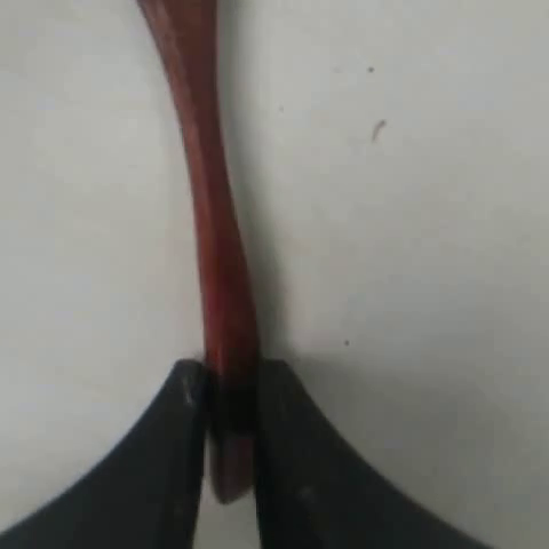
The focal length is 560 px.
Operator: how much up/down does the arm need to go, in the gripper frame, to face the reddish-brown spoon straight on
1. up: 2.9 inches
2. down: 2.9 inches
Robot: 1
Operator: What's the lateral misalignment of the reddish-brown spoon relative to the jaws?
Robot: Left: 0.3 inches.
